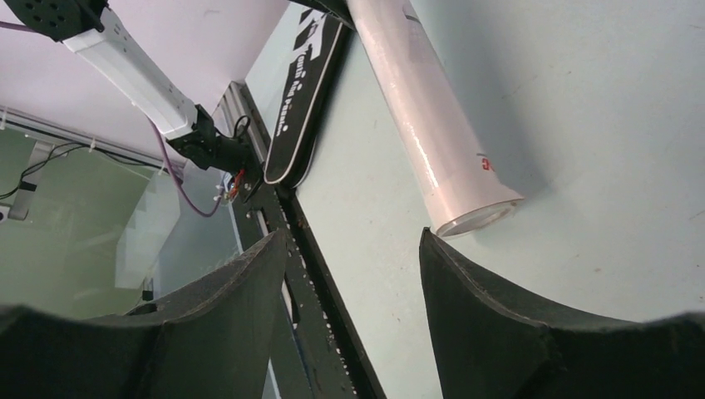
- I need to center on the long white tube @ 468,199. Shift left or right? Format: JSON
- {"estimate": "right"}
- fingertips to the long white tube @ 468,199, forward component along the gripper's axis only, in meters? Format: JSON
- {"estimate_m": 0.089}
